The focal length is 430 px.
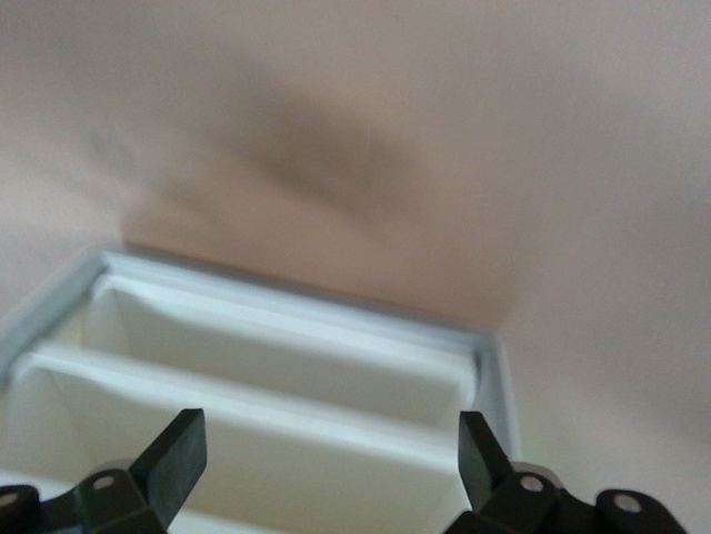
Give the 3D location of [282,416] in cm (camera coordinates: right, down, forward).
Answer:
(-4.1, 7.8, 23.1)

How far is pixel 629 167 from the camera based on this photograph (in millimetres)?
208

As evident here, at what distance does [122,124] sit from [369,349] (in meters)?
0.200

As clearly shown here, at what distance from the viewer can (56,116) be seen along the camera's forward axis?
243 mm

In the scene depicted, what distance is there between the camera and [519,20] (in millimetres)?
178

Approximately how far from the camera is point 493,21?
18.0cm

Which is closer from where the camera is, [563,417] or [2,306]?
[563,417]

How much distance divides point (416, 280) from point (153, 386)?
0.163 metres

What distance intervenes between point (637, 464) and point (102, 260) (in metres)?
0.441

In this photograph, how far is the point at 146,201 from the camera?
0.886 ft

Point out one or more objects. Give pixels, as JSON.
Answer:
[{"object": "white drawer box", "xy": [278, 366]}]

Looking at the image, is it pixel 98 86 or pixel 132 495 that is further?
pixel 98 86

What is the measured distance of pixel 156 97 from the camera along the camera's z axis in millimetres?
226

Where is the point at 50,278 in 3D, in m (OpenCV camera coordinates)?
(-0.241, 0.005, 0.333)

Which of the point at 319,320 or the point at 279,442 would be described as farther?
the point at 319,320

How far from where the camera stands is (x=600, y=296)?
258mm

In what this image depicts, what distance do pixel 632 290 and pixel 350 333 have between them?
0.173 meters

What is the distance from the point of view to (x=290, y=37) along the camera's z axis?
19.7 cm
